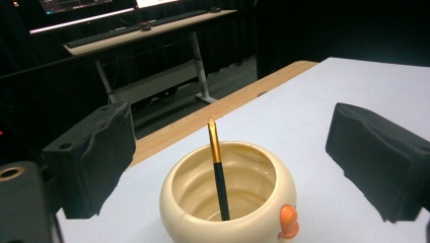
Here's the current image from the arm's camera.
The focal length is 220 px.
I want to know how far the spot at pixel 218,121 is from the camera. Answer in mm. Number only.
421

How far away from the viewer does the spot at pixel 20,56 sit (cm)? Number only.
123.3

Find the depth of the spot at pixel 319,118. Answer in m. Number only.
0.380

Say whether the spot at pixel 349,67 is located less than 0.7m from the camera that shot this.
yes

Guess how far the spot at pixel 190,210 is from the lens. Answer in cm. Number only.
20.4

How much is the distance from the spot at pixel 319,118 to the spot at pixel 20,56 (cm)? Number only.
157.9

